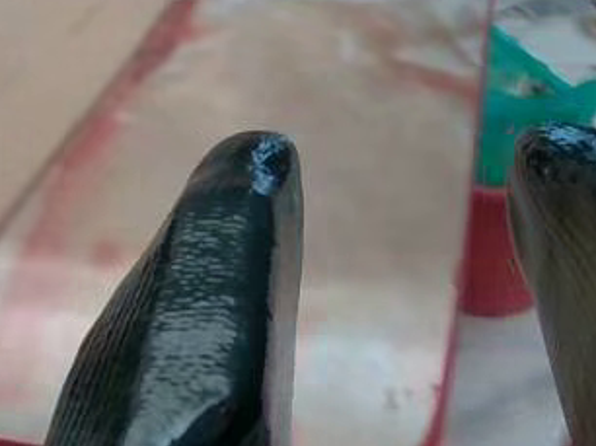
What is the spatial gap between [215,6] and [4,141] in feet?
0.42

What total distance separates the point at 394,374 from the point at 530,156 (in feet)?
0.33

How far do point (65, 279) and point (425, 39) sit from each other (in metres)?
0.17

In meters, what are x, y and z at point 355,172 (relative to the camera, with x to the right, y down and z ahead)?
(0.017, -0.016, 0.246)

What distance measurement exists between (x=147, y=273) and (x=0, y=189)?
8.32 inches

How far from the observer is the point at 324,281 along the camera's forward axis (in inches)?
8.23

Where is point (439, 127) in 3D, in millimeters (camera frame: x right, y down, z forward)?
(46, -31, 260)

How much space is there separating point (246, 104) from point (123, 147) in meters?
0.05

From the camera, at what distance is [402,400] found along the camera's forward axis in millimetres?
176

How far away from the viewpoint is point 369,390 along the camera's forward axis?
0.18m

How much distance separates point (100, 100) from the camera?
0.31 metres

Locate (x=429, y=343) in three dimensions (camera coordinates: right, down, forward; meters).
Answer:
(0.031, 0.029, 0.188)

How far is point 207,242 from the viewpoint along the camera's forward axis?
6.7cm

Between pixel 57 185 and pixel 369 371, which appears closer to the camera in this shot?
pixel 369 371

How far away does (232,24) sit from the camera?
1.128 ft

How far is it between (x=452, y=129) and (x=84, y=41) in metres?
0.16

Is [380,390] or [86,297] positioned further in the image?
[86,297]

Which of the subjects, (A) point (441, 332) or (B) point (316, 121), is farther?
(B) point (316, 121)

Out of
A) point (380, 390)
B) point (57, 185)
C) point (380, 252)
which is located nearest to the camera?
point (380, 390)

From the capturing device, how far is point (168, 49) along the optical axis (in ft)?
1.09

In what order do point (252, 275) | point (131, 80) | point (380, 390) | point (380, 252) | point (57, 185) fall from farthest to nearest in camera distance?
1. point (131, 80)
2. point (57, 185)
3. point (380, 252)
4. point (380, 390)
5. point (252, 275)

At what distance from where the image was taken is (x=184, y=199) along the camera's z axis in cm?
7.5

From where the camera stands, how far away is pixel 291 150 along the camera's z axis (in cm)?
9.3
